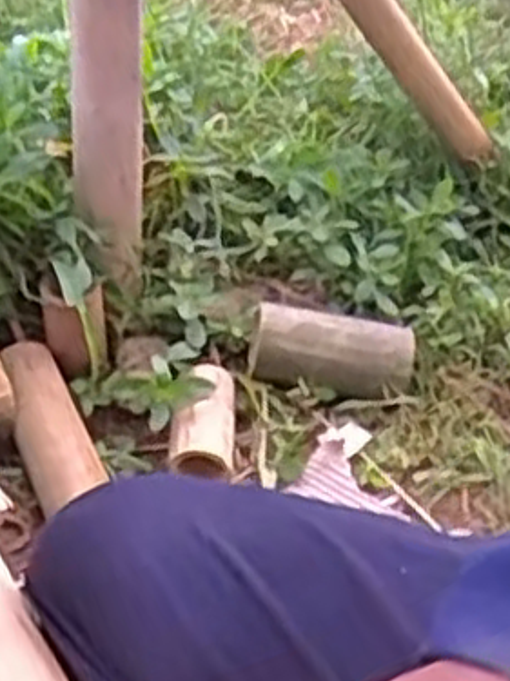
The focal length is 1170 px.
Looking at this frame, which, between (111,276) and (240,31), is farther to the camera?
(240,31)

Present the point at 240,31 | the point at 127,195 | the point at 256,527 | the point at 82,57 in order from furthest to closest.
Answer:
the point at 240,31, the point at 127,195, the point at 82,57, the point at 256,527

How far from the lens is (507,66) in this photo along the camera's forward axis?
1313mm

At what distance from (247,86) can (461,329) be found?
37.4 centimetres

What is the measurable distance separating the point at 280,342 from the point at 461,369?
0.550 feet

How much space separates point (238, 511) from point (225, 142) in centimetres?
59.3

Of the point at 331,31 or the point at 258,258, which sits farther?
the point at 331,31

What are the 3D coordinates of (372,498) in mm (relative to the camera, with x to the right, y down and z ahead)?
(92, 122, 914)

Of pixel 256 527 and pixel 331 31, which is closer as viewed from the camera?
pixel 256 527

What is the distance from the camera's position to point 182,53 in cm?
115.5

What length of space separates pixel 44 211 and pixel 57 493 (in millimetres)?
250

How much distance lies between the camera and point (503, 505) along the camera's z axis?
3.021 ft

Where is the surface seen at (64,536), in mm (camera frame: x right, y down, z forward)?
(-90, 92, 569)

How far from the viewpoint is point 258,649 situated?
1.707ft

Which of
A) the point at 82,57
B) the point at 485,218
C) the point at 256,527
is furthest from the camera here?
the point at 485,218

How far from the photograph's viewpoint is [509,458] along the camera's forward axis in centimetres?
95.4

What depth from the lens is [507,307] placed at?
1.03 meters

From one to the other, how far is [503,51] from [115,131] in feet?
1.95

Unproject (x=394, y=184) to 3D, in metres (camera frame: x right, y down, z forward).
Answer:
(0.134, -0.150, 1.107)

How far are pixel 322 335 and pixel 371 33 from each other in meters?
0.26

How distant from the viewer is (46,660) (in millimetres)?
563

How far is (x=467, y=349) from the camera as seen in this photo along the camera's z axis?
1.02 meters

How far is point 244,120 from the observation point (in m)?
1.14
